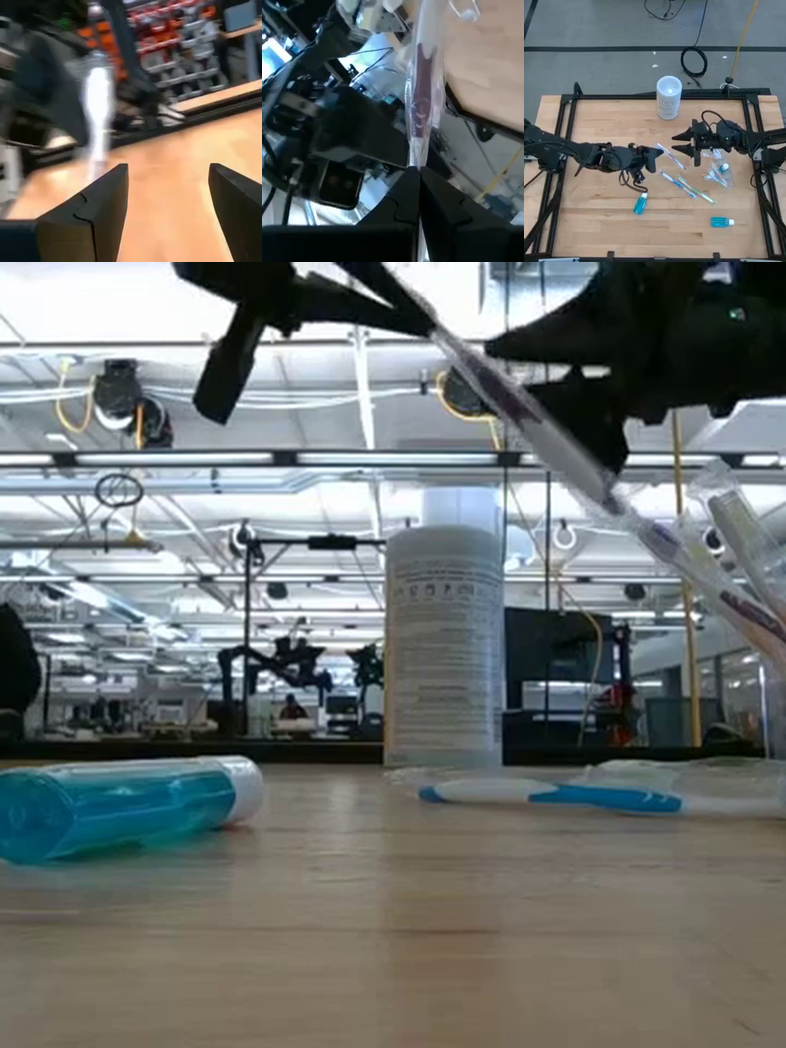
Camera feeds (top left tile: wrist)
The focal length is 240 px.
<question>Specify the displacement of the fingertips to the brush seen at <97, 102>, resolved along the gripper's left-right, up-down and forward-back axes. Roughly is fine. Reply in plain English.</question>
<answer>That's 4 cm to the left, 2 cm up and 5 cm forward.</answer>
